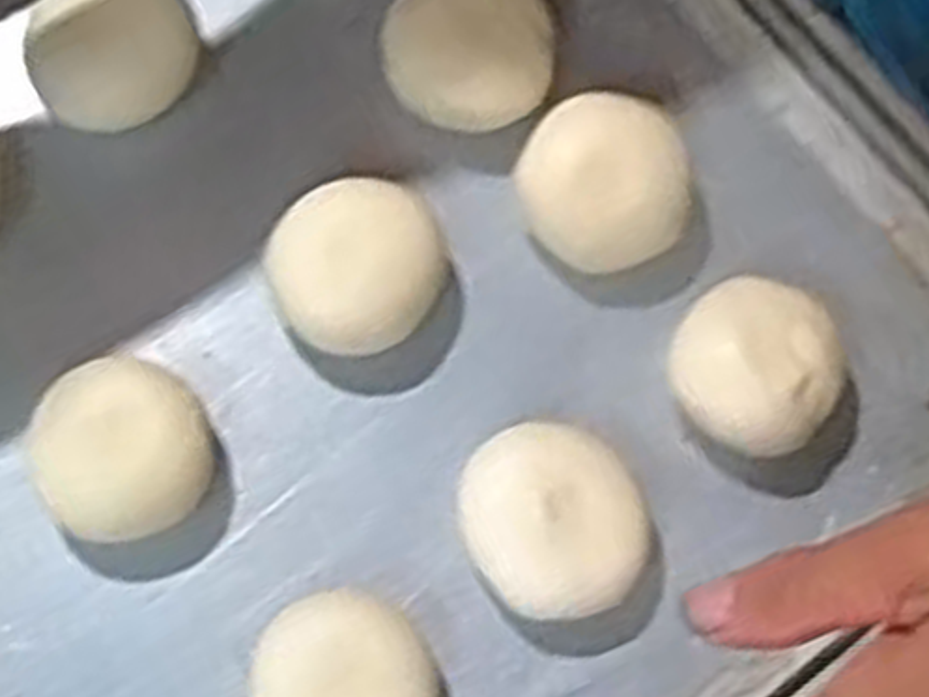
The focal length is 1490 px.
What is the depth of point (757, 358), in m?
0.407
